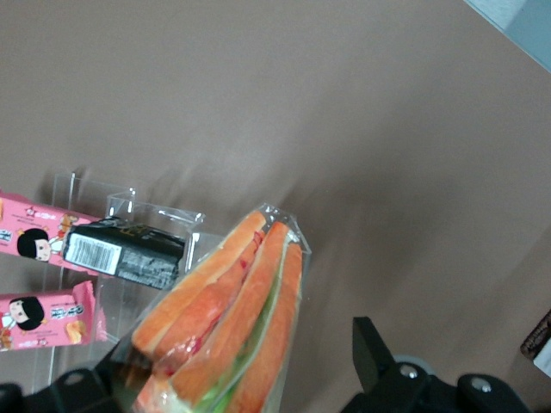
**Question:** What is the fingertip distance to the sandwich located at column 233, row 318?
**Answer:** 3 cm

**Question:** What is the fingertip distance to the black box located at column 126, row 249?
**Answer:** 11 cm

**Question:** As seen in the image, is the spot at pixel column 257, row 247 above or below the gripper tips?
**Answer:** above

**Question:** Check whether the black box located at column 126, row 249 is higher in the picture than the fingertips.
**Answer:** yes

